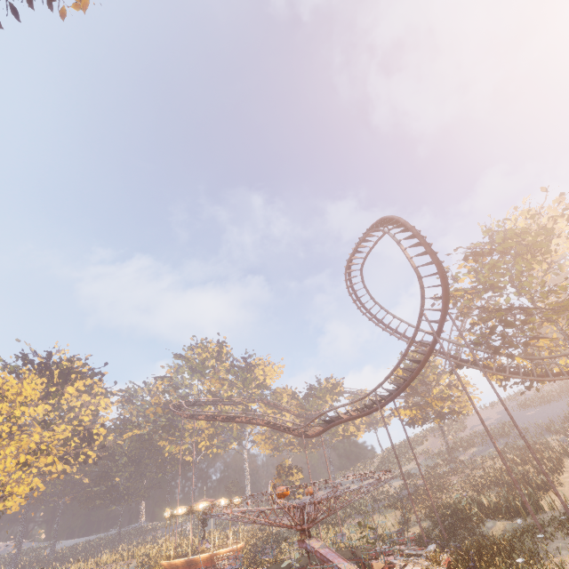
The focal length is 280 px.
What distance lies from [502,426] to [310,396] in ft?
109

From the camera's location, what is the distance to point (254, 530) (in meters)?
40.4

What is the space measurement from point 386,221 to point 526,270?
1247cm

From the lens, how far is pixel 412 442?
2441 inches

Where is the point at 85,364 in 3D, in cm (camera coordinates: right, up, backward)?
(-3606, -1444, -5162)

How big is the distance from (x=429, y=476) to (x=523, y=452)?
37.9 feet

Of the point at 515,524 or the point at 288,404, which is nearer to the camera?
the point at 515,524

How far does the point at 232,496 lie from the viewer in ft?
196

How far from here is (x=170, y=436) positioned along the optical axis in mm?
71062

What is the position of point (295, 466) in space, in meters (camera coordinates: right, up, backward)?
(1.70, -27.74, -43.41)

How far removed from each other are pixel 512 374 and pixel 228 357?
65797 mm

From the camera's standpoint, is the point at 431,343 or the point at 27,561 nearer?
the point at 431,343

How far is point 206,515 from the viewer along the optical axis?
44.5 ft

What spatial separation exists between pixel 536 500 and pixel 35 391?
147 ft

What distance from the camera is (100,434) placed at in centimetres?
4878

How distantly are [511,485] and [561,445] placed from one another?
947cm

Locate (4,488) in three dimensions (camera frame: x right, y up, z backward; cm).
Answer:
(-2713, -1973, -2752)

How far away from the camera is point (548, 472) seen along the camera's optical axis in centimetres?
2555

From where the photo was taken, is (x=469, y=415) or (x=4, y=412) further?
(x=469, y=415)

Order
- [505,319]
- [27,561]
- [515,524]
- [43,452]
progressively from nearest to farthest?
[515,524] < [505,319] < [43,452] < [27,561]

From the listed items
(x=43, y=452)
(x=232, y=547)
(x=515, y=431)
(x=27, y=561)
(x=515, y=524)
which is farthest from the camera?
(x=27, y=561)

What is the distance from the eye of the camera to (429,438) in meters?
60.5

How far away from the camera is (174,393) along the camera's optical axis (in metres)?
73.2
